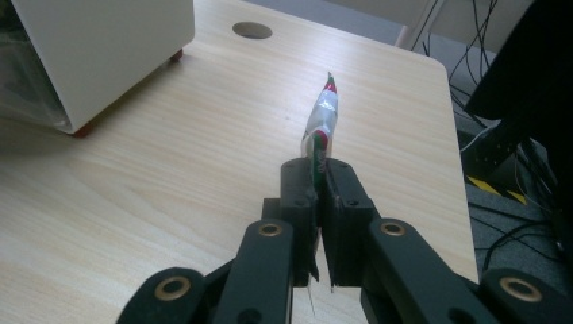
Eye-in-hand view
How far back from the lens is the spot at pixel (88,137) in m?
0.206 metres

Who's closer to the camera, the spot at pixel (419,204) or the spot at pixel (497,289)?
the spot at pixel (497,289)

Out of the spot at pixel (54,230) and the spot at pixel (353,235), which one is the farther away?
the spot at pixel (54,230)

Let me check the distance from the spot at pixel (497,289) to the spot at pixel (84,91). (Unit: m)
0.217 metres

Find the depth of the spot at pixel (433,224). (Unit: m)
0.206 metres

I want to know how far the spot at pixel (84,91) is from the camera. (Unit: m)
0.180 metres

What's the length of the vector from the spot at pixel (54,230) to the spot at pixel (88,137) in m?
0.073 metres

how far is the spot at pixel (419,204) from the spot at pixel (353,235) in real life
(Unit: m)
0.163 metres

